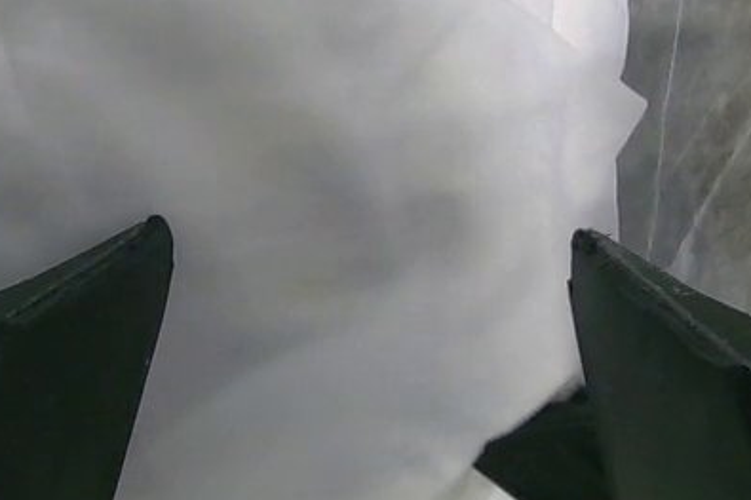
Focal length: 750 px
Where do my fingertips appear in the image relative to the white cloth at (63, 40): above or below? The fingertips appear below the white cloth at (63, 40) in the image.
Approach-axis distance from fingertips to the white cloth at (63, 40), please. 2.3 centimeters ahead.
